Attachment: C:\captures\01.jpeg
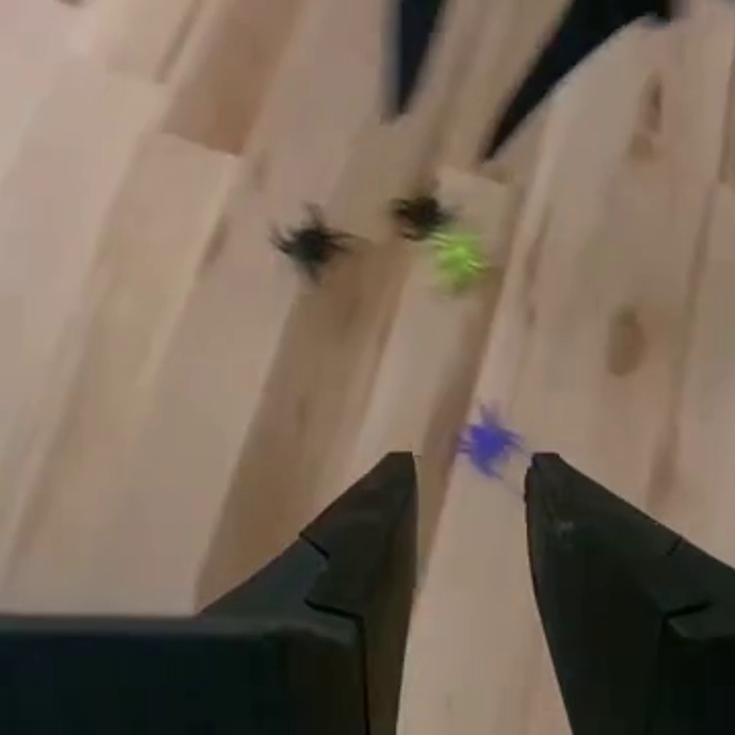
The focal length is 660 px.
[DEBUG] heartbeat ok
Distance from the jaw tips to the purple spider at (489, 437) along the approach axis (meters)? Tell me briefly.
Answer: 0.17 m in the pointing direction.
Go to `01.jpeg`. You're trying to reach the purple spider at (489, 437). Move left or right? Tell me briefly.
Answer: Right, that's it.
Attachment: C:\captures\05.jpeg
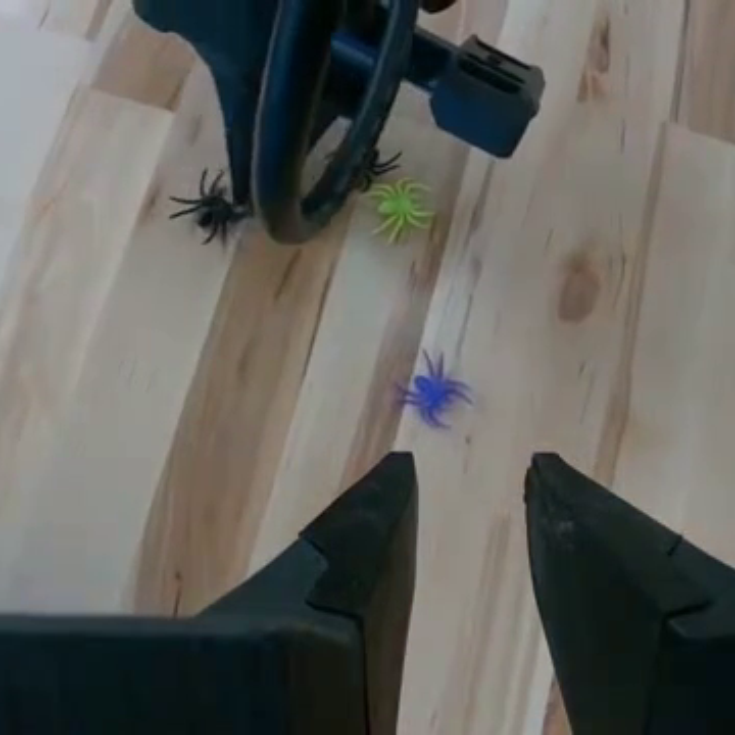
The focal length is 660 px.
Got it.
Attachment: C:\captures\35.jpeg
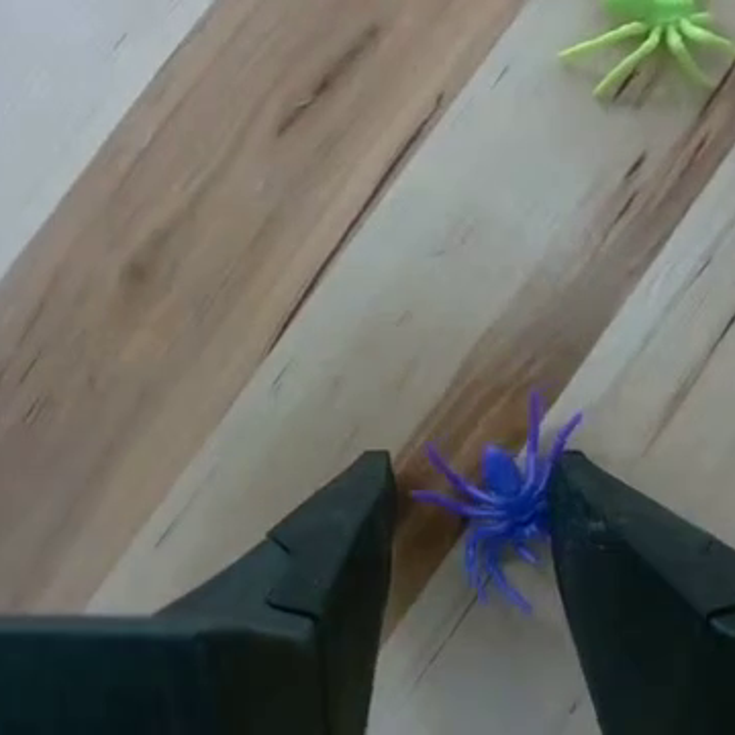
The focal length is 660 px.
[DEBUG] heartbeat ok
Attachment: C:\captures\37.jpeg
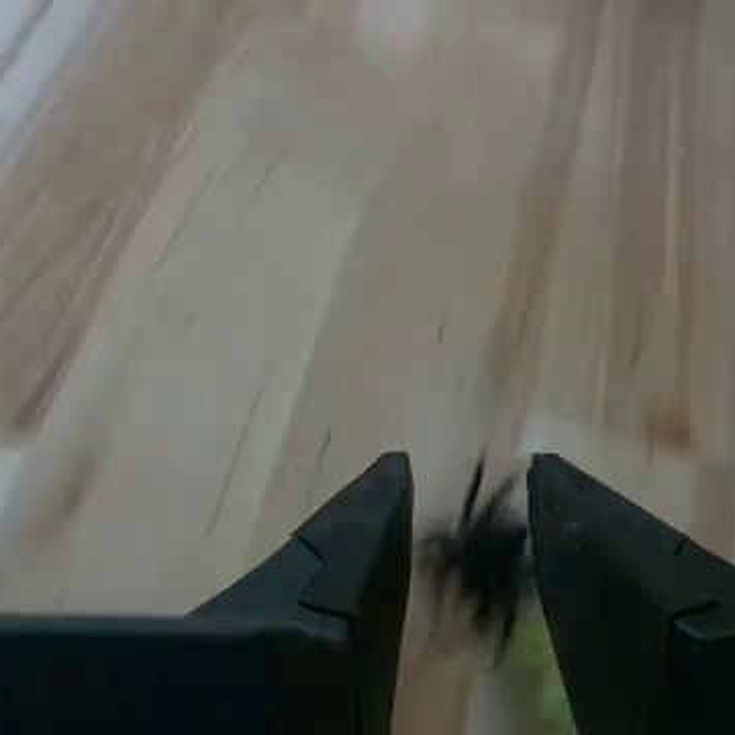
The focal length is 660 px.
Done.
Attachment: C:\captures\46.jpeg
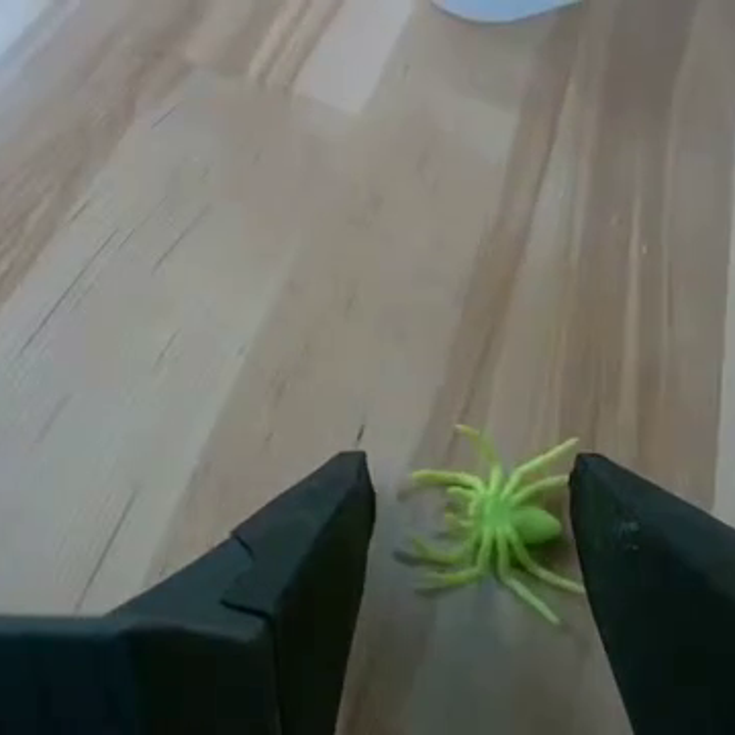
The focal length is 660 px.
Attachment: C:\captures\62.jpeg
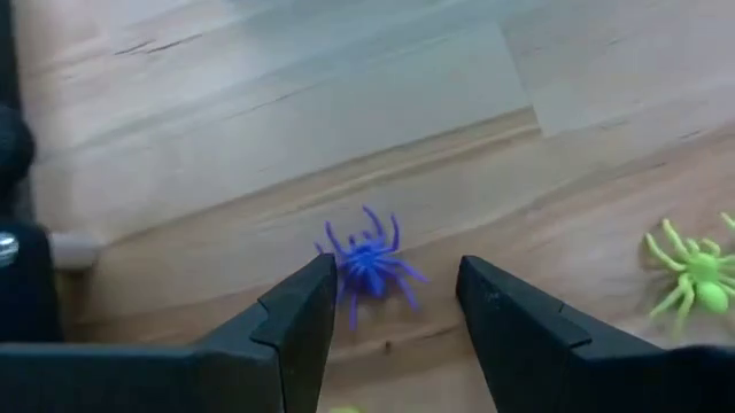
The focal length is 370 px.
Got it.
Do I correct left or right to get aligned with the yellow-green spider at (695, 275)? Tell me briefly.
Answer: Right for the yellow-green spider at (695, 275).
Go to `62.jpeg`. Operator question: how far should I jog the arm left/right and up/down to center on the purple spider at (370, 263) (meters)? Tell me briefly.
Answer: That's 0.01 m to the left and 0.00 m up.
